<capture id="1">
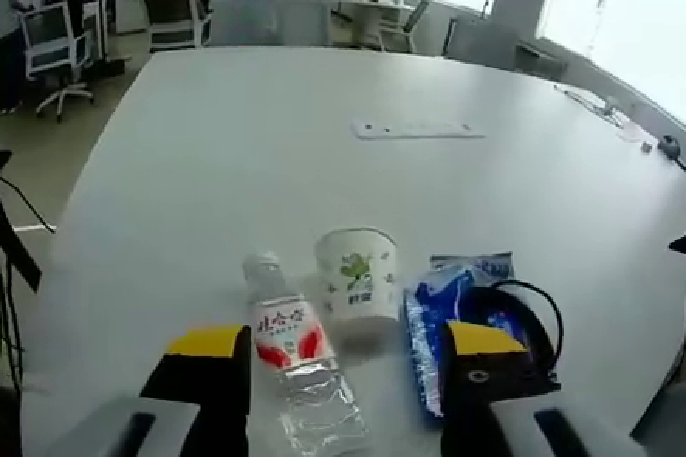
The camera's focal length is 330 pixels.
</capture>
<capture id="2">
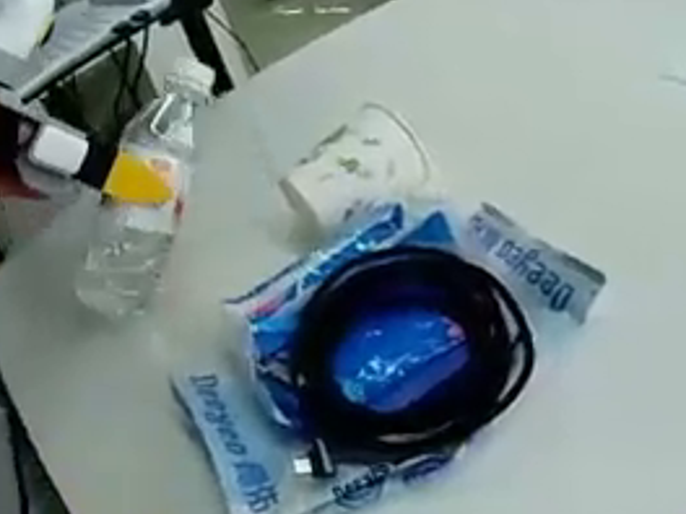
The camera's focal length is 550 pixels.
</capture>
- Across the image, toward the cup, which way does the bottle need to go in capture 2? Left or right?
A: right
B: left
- A
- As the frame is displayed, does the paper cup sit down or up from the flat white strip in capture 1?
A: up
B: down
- B
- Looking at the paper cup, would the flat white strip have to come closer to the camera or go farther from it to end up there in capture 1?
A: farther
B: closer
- B
